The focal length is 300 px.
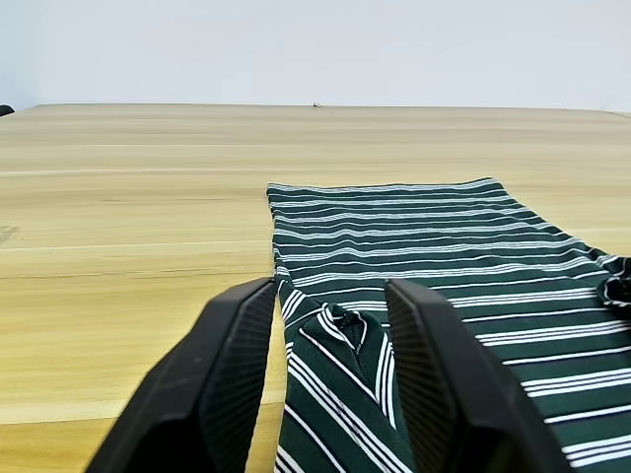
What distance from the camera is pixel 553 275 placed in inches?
9.91

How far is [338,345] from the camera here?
173 millimetres

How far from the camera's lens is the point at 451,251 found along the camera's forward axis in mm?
275

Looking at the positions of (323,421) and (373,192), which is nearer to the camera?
(323,421)

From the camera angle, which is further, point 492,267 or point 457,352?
point 492,267

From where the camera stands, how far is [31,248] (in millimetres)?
256

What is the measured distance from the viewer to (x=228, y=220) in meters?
0.31

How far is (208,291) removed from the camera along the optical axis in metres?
0.23

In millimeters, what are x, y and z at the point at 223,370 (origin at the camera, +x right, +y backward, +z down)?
(-19, -59, 22)

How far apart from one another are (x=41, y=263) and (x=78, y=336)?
100mm

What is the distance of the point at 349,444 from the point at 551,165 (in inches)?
21.59

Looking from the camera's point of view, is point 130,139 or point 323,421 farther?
point 130,139

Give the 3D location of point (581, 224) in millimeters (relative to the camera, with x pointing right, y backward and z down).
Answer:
(291, -333, -36)

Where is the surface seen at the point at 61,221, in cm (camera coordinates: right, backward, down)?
(-25.5, -29.3, -3.4)

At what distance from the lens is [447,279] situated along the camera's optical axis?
0.24 m

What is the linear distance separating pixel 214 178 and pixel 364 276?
0.838 feet

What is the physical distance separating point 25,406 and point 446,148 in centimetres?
59.1

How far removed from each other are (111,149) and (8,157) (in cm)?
13.3

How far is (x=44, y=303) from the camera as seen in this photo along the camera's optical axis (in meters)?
0.21

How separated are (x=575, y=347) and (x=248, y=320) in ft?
0.73

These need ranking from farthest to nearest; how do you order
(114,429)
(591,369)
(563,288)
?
(563,288) > (591,369) > (114,429)

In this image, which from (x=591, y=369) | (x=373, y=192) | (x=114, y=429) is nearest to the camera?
(x=114, y=429)

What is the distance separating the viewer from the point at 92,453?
13.9cm
